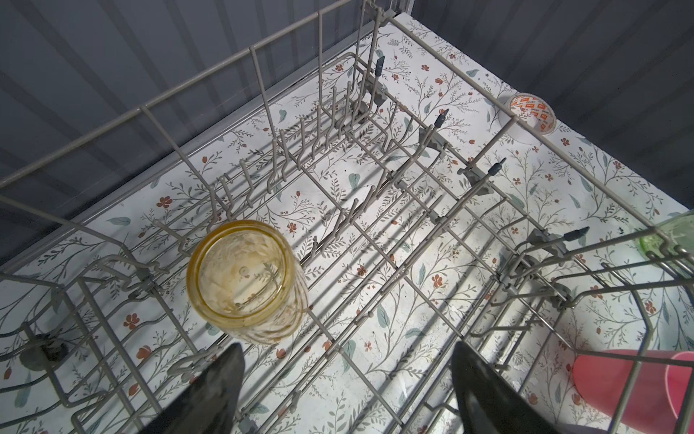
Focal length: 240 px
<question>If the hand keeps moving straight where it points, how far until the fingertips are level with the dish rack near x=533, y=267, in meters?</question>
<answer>0.160</answer>
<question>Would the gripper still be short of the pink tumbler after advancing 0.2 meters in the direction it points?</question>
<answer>No.</answer>
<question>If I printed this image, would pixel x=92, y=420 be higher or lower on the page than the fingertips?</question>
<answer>Lower.</answer>
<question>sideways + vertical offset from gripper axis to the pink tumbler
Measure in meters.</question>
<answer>right by 0.287, down by 0.182</answer>
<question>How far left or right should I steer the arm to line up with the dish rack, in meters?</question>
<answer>right by 0.215</answer>
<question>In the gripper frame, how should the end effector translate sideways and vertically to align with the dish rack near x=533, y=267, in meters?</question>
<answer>right by 0.215, down by 0.085</answer>
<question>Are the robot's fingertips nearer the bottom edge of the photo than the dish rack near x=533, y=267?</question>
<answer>Yes.</answer>
